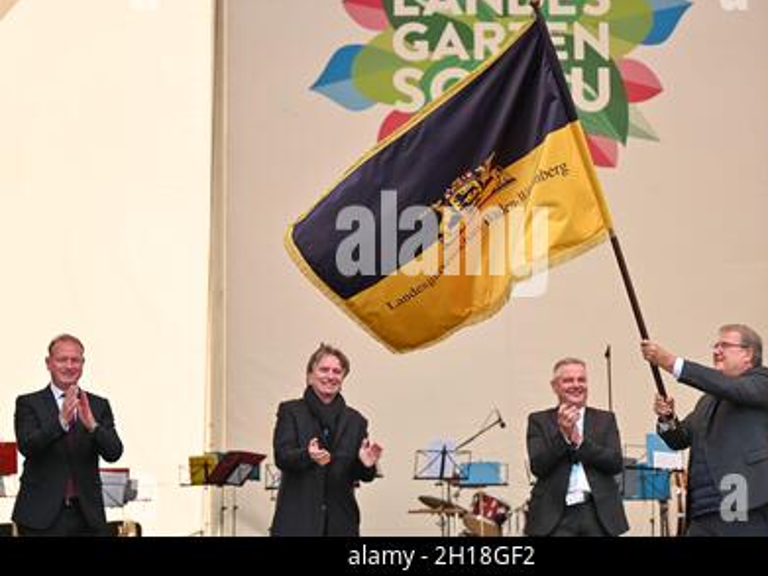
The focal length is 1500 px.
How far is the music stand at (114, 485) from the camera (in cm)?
1080.5
